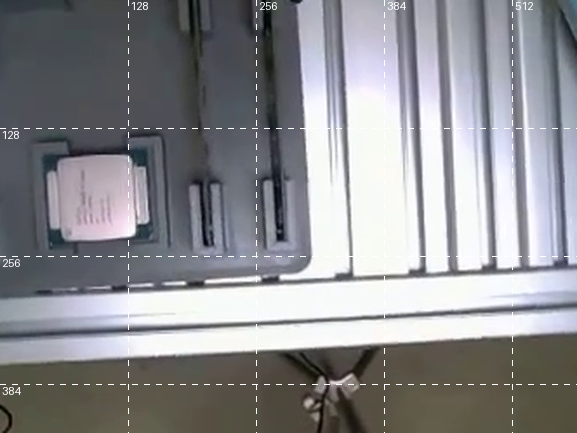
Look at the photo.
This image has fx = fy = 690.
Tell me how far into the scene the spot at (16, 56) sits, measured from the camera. 34.2 centimetres
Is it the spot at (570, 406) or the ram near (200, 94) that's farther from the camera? the spot at (570, 406)
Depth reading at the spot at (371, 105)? 36.5 centimetres
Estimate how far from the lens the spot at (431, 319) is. 37.2 centimetres
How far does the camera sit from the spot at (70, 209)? 33.6 centimetres
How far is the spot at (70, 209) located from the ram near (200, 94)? 8.6 centimetres
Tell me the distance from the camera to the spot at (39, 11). 34.1 centimetres
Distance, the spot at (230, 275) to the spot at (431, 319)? 11.1 centimetres
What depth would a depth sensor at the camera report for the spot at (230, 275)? 35.7 centimetres
